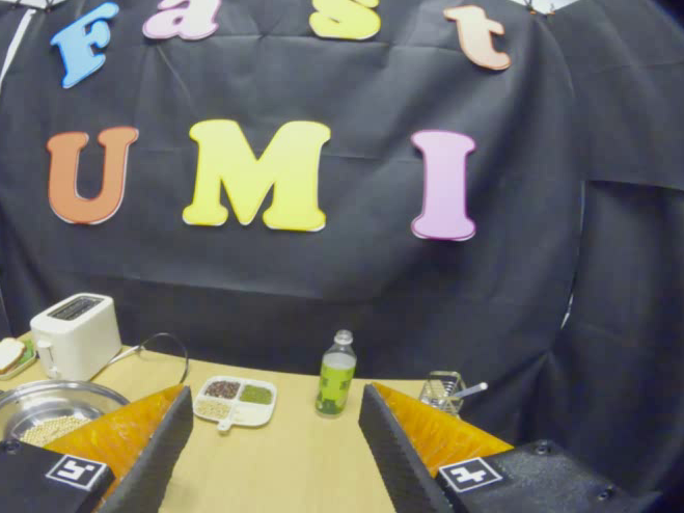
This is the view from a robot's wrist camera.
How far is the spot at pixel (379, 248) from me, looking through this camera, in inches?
32.2
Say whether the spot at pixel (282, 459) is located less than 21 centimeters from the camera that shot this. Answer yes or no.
no
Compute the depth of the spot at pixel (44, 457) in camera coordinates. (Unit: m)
0.046
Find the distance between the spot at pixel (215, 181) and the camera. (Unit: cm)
76.0
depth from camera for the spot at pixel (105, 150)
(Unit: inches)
26.7
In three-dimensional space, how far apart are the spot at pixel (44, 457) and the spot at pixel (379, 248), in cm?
79.6
